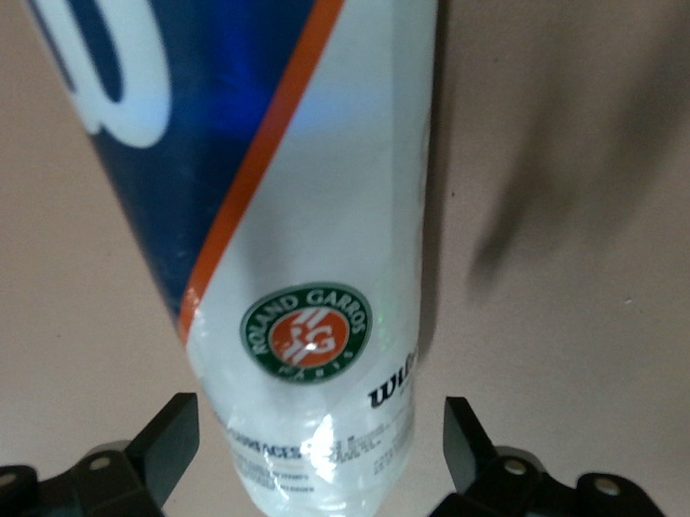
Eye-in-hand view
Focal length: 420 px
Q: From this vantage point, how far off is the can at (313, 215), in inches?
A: 2.9 inches
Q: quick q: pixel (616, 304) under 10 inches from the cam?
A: yep
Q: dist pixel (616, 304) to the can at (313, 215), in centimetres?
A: 14.3 centimetres
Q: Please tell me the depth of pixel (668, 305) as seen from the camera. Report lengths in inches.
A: 6.2 inches
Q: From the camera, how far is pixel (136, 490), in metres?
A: 0.087 metres
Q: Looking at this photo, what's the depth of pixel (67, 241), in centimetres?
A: 17.7 centimetres
